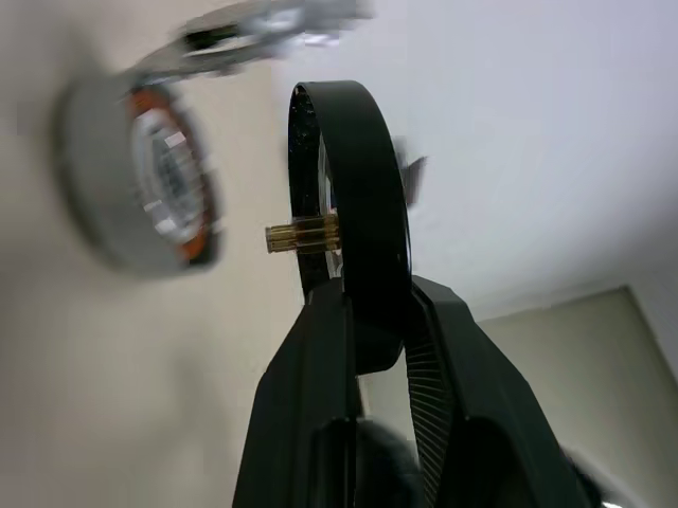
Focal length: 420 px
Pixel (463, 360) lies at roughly 6.5 centimetres from the camera.
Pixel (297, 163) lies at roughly 17.5 centimetres from the camera.
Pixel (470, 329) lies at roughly 7.1 centimetres from the camera.
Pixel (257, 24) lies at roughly 12.8 centimetres from the camera.
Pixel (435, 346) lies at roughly 6.8 centimetres from the camera.
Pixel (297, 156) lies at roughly 17.2 centimetres from the camera.
